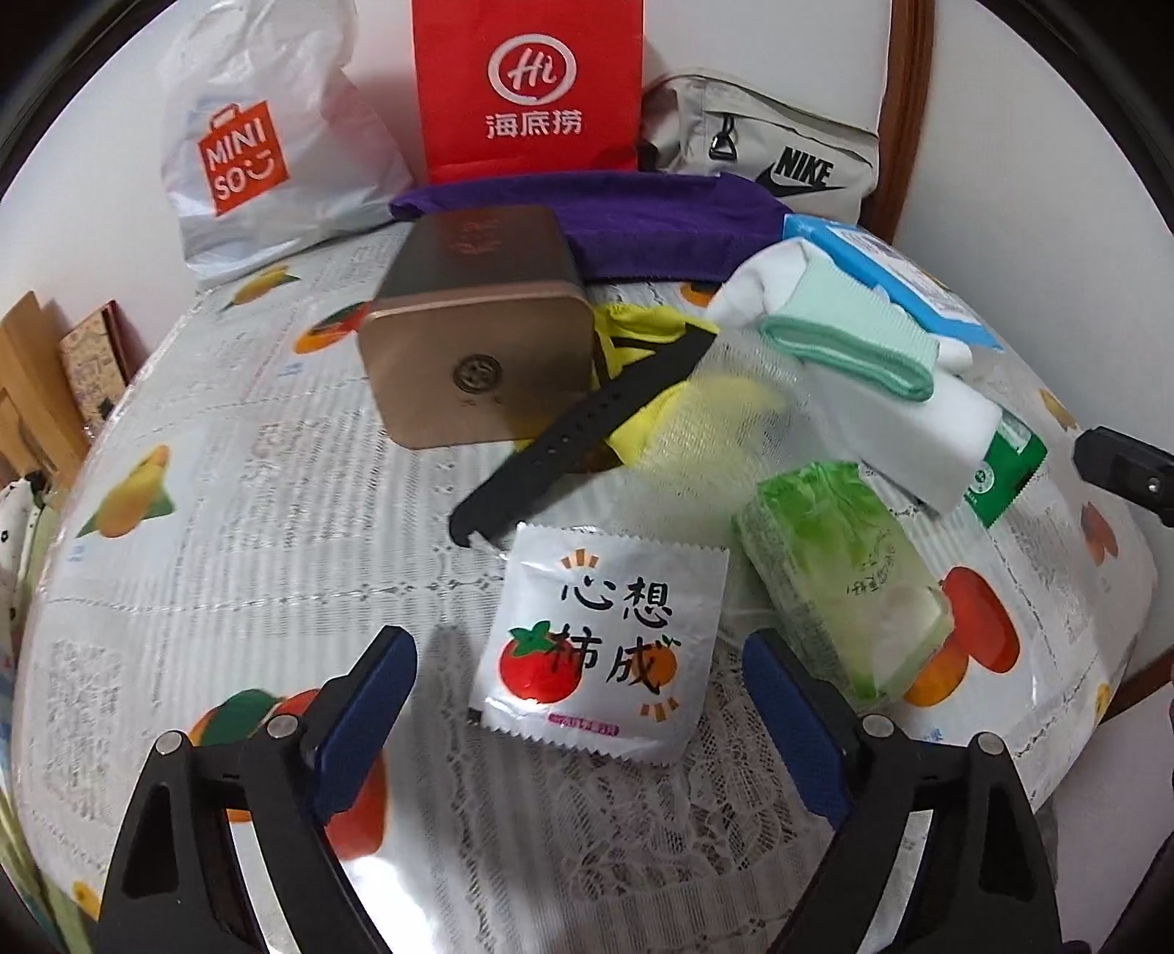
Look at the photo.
Query: To stop the green-and-white soft tissue packet @ (862, 607) from being pushed sideways into the white crinkled persimmon-print packet @ (596, 657), which side of the green-and-white soft tissue packet @ (862, 607) should a stopper go on, right or left, as the camera sees it? Return JSON.
Result: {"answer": "left"}
Query: Trimming a strip off just one side edge, which side, left or right, would you crop to cut out the green-and-white soft tissue packet @ (862, 607) but keep the white crinkled persimmon-print packet @ (596, 657)? Return JSON.
Result: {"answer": "right"}
